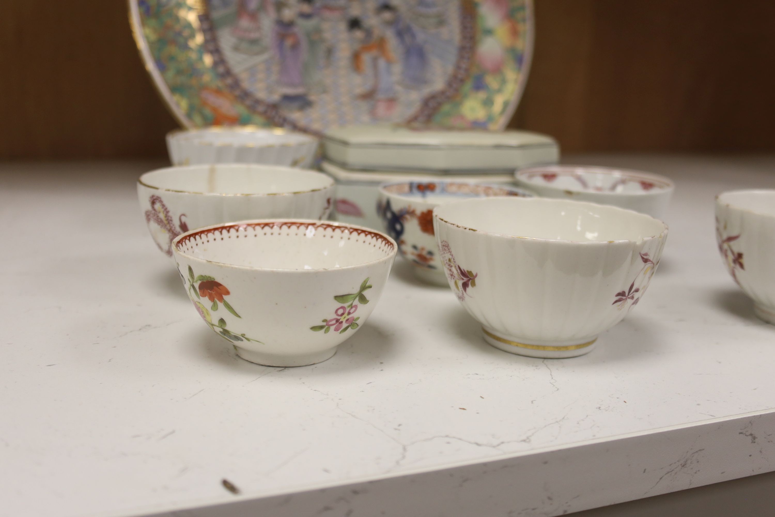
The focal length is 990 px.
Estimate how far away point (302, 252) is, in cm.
39.7
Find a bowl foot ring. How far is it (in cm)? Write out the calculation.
Pixel: (539, 347)
Edge pixels: (484, 339), (590, 351)
Apparent span = sqrt((590 - 484)^2 + (351 - 339)^2) = 107 px
True span: about 4.0 cm
Depth = focal length * true span / apparent span = 990 * 4.0 / 107 = 37.0 cm
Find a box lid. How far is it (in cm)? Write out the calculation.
Pixel: (436, 150)
Edge pixels: (325, 147), (557, 152)
Apparent span = sqrt((557 - 325)^2 + (152 - 147)^2) = 232 px
True span: about 12.0 cm
Depth = focal length * true span / apparent span = 990 * 12.0 / 232 = 51.2 cm
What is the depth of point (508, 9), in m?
0.673
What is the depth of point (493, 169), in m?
0.517
